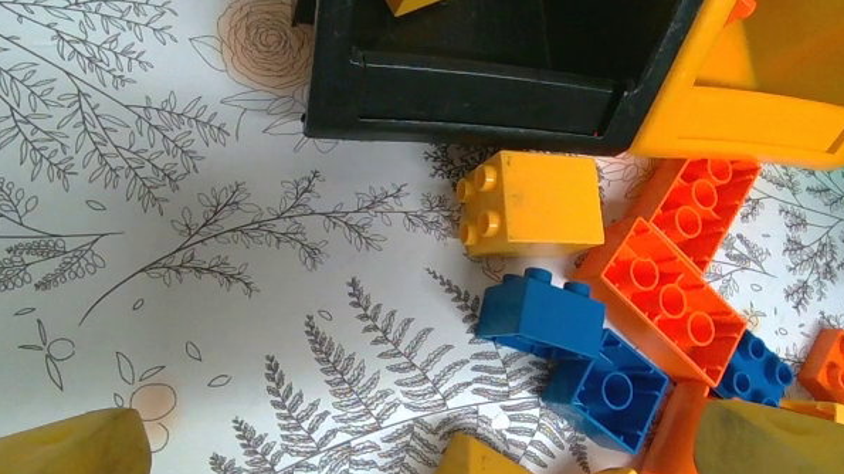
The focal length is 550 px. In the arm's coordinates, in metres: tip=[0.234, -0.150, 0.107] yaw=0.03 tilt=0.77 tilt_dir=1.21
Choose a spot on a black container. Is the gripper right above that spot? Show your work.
Black container: pixel (477, 100)
Where the gripper would land: (318, 402)
Error right in the image ≈ 0.040 m
Error up in the image ≈ 0.092 m
Image right, in the arm's axes = (cos(yaw), sin(yaw)) = (cos(0.03), sin(0.03)) = (1.000, 0.030)
Image up, in the arm's axes = (-sin(yaw), cos(yaw)) = (-0.030, 1.000)
Move = error right × image right + error up × image up = 0.040 × (1.000, 0.030) + 0.092 × (-0.030, 1.000) = (0.037, 0.093) m
New position = tip + move = (0.234, -0.150) + (0.037, 0.093) = (0.271, -0.057) m
Distance to move = √(0.037² + 0.093²) = 0.100 m
Lined up (within 0.02 m)? 0.100 ≥ 0.02, so no
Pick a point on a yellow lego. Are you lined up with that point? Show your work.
Yellow lego: pixel (531, 202)
Where the gripper would land: (318, 402)
Error right in the image ≈ 0.063 m
Error up in the image ≈ 0.063 m
Image right, in the arm's axes = (cos(yaw), sin(yaw)) = (cos(0.03), sin(0.03)) = (1.000, 0.030)
Image up, in the arm's axes = (-sin(yaw), cos(yaw)) = (-0.030, 1.000)
Move = error right × image right + error up × image up = 0.063 × (1.000, 0.030) + 0.063 × (-0.030, 1.000) = (0.061, 0.065) m
New position = tip + move = (0.234, -0.150) + (0.061, 0.065) = (0.295, -0.085) m
Distance to move = √(0.061² + 0.065²) = 0.089 m
Lined up (within 0.02 m)? 0.089 ≥ 0.02, so no
